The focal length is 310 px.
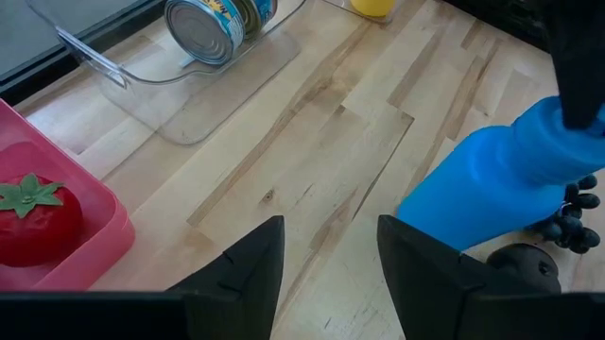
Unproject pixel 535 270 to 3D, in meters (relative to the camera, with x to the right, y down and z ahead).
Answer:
(0.200, 0.085, 0.263)

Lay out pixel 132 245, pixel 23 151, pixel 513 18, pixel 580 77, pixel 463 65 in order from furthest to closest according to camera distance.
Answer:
pixel 513 18 → pixel 463 65 → pixel 23 151 → pixel 132 245 → pixel 580 77

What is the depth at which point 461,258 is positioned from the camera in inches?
2.88

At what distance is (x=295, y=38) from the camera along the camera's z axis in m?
0.430

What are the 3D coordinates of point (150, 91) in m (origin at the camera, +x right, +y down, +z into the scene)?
(-0.179, -0.095, 0.354)

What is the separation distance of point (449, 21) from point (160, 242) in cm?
53.6

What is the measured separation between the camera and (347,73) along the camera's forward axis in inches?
16.21

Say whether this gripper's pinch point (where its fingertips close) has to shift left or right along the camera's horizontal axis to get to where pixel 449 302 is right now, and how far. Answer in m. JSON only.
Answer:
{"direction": "right", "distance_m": 0.020}

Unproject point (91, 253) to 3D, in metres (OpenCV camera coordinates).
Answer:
(-0.155, 0.059, 0.219)

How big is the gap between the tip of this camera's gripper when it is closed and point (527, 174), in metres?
0.134

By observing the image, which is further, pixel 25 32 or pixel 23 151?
pixel 25 32

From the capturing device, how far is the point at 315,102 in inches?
14.96

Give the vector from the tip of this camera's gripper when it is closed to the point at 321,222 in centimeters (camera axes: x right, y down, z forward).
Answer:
(0.7, 3.1, 19.8)

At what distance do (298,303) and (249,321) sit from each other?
0.224 metres

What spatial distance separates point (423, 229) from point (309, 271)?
0.356 ft

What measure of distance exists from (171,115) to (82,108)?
0.309ft

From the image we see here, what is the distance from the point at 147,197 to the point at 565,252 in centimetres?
44.0

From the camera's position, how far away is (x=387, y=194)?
0.333 meters

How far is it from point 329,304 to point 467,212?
0.143m

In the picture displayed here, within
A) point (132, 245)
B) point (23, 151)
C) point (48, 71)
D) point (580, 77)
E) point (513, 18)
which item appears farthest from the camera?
point (513, 18)

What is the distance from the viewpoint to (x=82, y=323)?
0.117 ft

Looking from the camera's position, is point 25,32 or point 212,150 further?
point 25,32

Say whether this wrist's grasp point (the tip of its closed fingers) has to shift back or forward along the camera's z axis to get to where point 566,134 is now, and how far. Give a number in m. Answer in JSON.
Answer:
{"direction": "forward", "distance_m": 0.046}

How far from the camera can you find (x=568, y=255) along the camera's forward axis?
327 mm

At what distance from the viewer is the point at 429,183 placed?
0.247m

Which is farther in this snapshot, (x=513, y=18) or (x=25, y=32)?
(x=513, y=18)

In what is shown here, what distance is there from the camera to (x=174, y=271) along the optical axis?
268 mm
